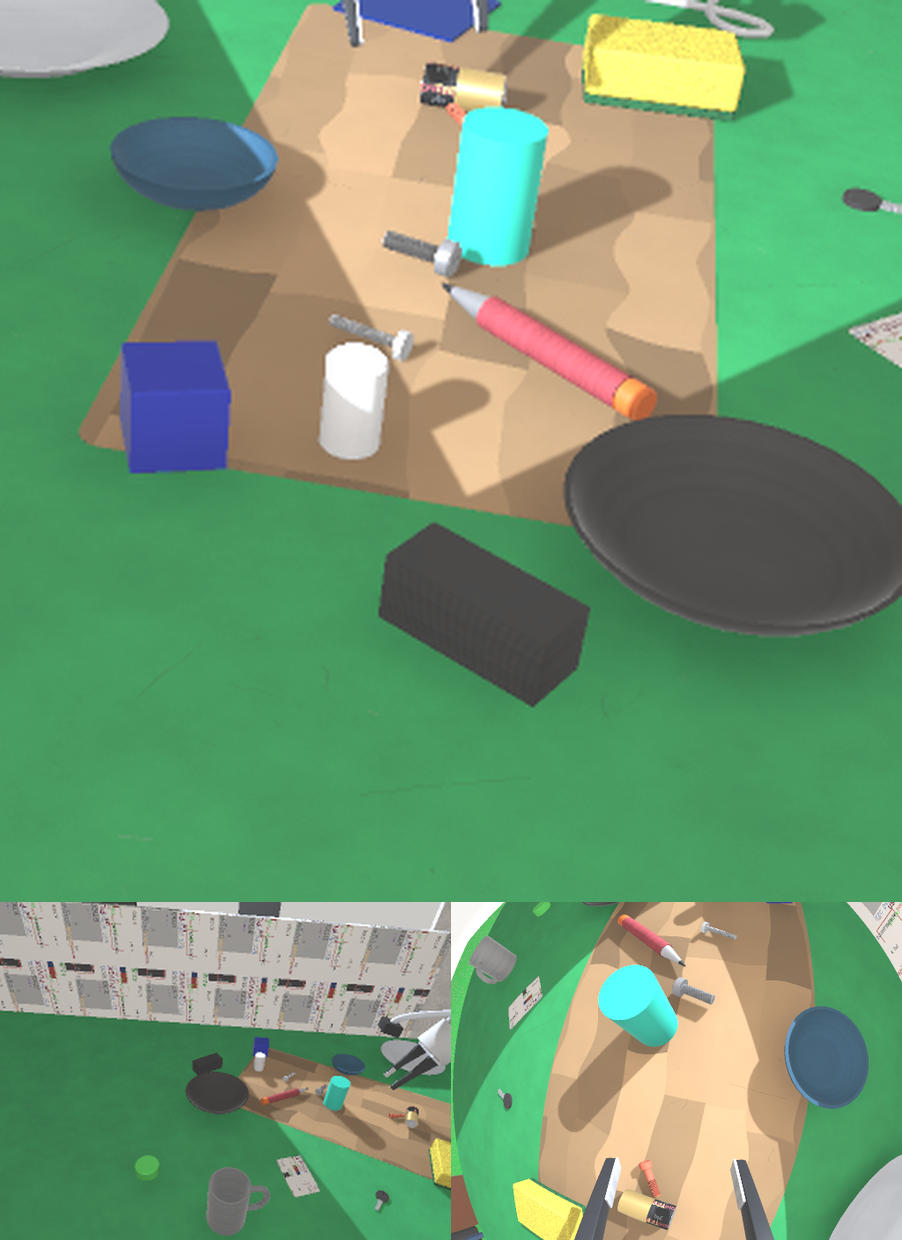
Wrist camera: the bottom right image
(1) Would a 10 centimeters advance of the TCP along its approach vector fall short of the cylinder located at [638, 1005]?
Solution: no
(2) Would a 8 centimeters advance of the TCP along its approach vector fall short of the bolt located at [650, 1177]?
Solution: no
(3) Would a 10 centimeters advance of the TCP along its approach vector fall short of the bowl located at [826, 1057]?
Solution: no
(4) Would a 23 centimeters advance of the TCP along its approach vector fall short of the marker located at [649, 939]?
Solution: no
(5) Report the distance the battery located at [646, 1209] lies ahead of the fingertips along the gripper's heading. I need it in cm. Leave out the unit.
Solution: 0.8
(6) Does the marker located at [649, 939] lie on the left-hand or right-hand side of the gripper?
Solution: left
